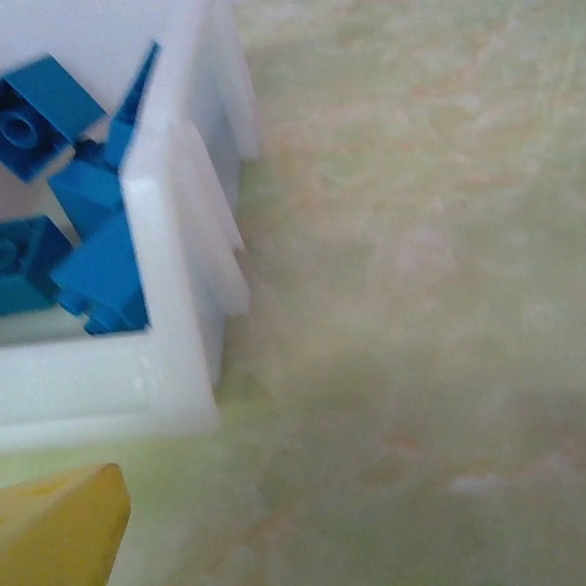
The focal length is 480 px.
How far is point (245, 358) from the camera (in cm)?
16.6
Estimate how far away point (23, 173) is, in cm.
19.8
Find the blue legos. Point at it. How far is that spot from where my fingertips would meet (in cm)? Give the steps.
Where the fingertips would meet: at (361, 479), depth ≈ 9.3 cm
Blue legos: at (44, 232), depth ≈ 18.0 cm
Ahead = object depth - fingertip depth = 18.0 - 9.3 = 8.7 cm
Right of the fingertips ≈ -12.0 cm
Down from the fingertips ≈ -6.0 cm
Distance = √(ahead² + right² + down²) = √(8.7² + (-12.0)² + (-6.0)²) = 16.0 cm
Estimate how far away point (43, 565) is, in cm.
7.1
